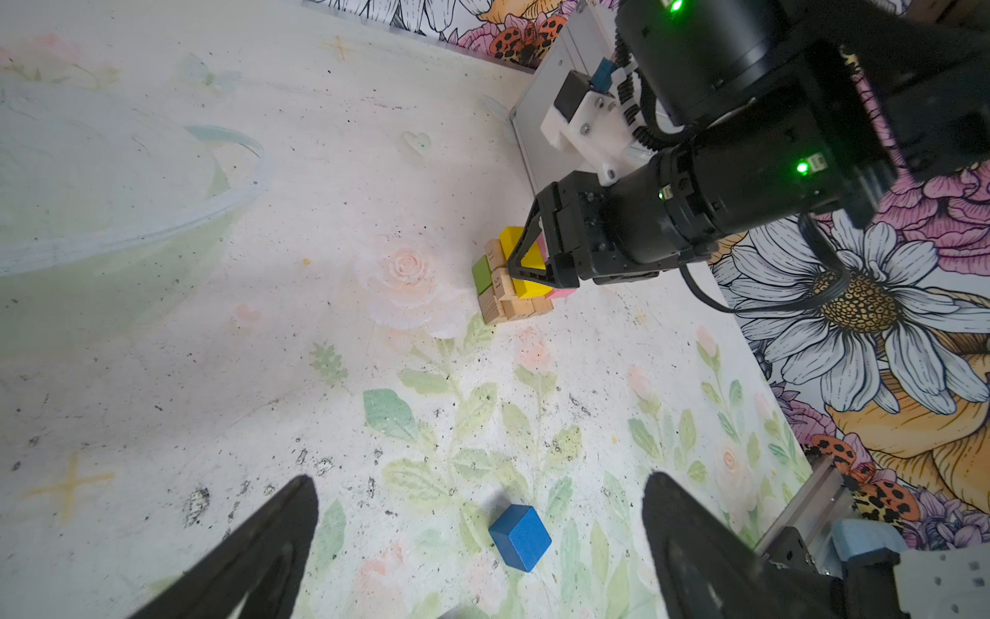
How far is the blue block near (519, 537) from the tool's pointing line, up or down, in the wrist camera image? -> Target offset 17.9 cm down.
Fingertips: closer than 44 cm to the green block near (481, 275)? Yes or no? -> Yes
Does the blue block near (519, 537) lie left or right of the jaws? -> Right for the blue block near (519, 537).
Advance the TCP 6 cm along its approach direction: would it remain short of the blue block near (519, 537)? Yes or no? -> Yes
